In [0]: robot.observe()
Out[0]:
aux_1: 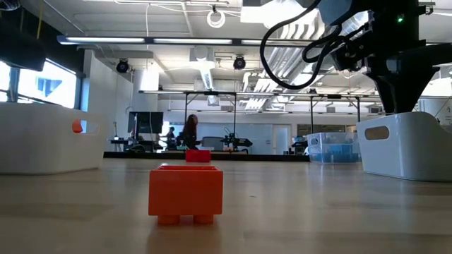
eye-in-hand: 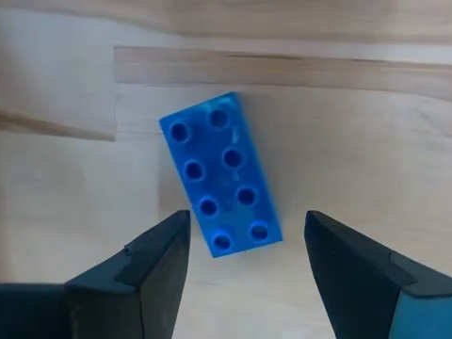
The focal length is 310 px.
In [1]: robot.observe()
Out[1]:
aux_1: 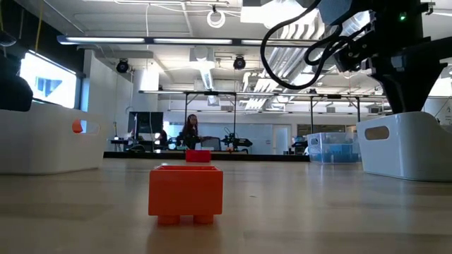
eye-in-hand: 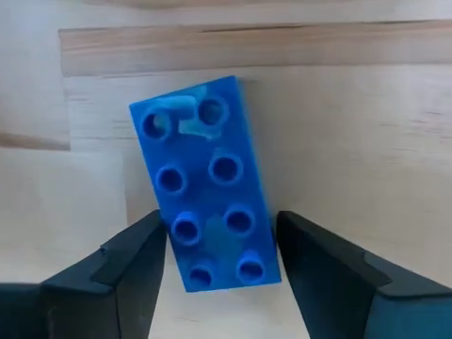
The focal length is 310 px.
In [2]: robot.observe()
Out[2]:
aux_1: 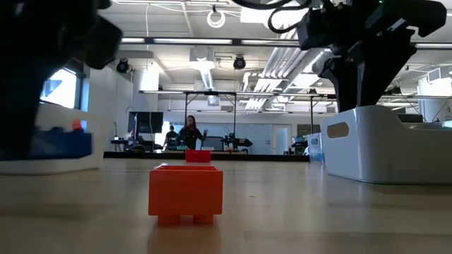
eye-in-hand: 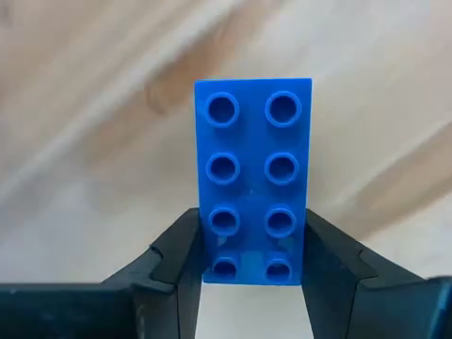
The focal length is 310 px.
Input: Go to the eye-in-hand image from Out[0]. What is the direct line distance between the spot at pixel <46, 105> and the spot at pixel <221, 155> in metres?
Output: Straight line: 0.093 m.
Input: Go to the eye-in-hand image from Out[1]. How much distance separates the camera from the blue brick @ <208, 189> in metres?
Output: 0.086 m.
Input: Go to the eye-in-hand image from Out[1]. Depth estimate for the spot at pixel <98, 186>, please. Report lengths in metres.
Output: About 0.113 m.
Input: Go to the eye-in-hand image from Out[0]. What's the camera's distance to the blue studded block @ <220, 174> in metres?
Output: 0.120 m.
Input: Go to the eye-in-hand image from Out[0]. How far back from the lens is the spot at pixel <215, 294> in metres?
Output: Roughly 0.157 m from the viewpoint.
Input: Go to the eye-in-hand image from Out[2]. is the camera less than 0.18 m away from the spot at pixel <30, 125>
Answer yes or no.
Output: yes
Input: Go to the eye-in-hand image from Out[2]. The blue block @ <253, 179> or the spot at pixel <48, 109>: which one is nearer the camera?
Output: Pretty sure it's the blue block @ <253, 179>.
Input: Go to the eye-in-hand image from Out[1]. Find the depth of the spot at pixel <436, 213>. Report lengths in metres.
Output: Its depth is about 0.100 m.
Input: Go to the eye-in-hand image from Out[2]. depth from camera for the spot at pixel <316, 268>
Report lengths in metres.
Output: About 0.079 m.
